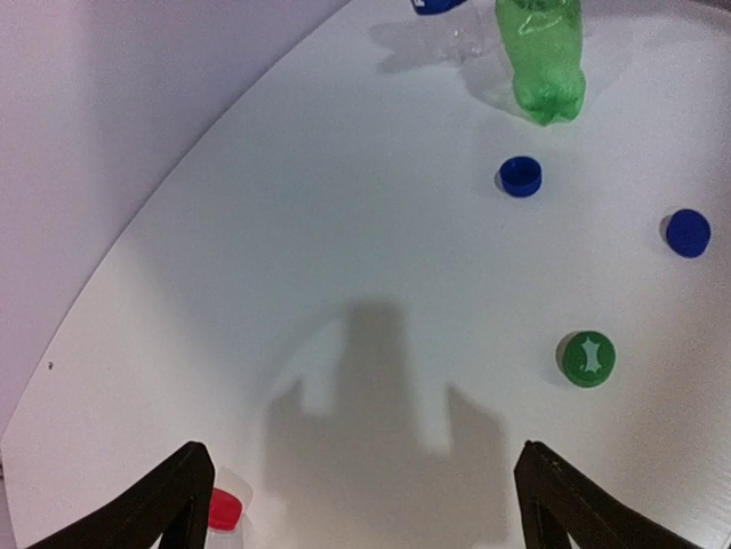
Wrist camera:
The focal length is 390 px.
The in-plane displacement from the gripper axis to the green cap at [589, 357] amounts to 12 cm right and 3 cm down.
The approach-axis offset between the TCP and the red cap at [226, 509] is 5 cm.
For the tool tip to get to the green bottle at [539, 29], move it 12 cm right, 14 cm up and 19 cm forward.
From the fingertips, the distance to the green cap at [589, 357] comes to 15 cm.
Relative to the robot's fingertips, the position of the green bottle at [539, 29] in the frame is higher.
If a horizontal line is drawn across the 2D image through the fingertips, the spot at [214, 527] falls below it.
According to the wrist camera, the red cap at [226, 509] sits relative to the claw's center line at 13 cm down.
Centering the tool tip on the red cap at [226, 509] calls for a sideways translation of 8 cm left.
